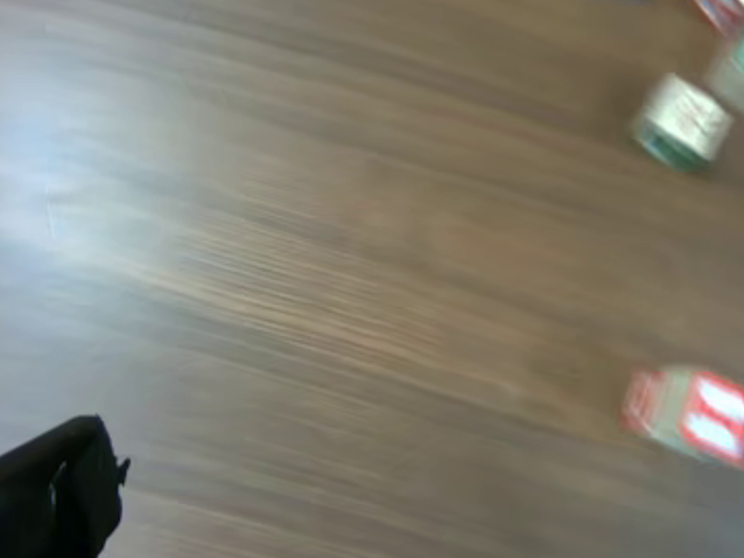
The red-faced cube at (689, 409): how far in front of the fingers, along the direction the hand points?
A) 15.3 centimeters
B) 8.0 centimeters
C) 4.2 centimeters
A
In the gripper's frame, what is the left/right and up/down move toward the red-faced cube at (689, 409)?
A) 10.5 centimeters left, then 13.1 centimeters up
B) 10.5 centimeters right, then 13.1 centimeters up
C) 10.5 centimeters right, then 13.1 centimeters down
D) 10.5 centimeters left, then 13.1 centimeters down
C
